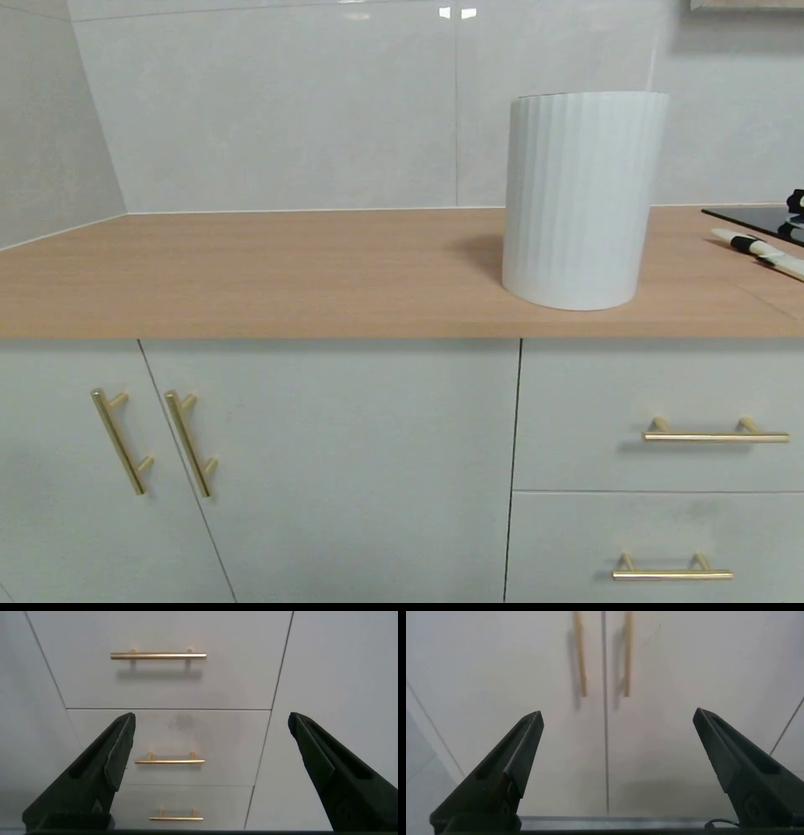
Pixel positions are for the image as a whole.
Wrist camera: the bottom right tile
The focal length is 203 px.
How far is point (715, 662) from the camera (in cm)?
36.8
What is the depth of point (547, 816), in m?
0.674
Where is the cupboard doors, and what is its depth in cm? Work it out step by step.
Location: (518, 686)
Edge pixels: (428, 713), (602, 713)
Apparent span = 602 − 428 = 174 px
True span ≈ 36.8 cm
Distance = focal length × true span ÷ apparent span = 203 × 36.8 ÷ 174 = 42.9 cm
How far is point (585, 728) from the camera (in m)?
0.458
